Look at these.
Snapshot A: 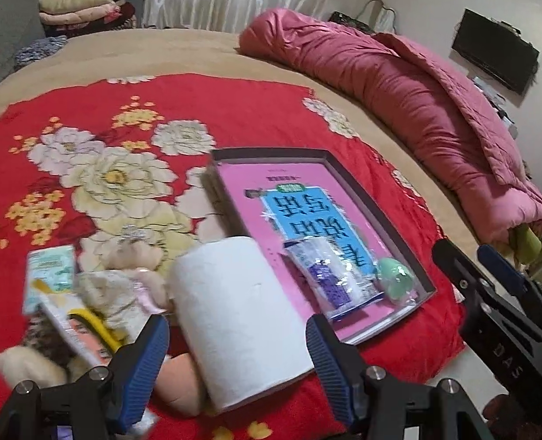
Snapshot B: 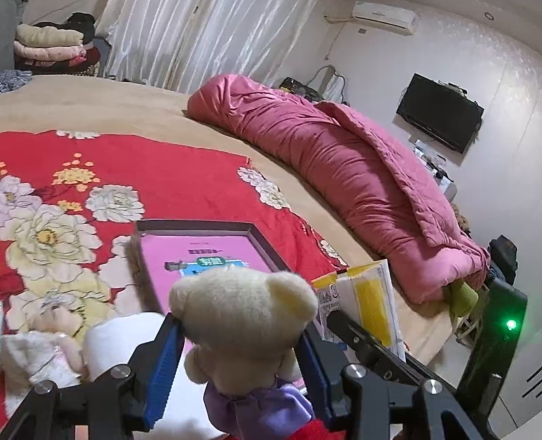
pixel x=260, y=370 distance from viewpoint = 10 cm
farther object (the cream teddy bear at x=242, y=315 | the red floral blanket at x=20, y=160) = the red floral blanket
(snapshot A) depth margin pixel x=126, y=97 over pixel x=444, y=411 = 44 cm
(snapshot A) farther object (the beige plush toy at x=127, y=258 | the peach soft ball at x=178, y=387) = the beige plush toy
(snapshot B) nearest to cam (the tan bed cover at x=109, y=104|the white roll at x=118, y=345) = the white roll
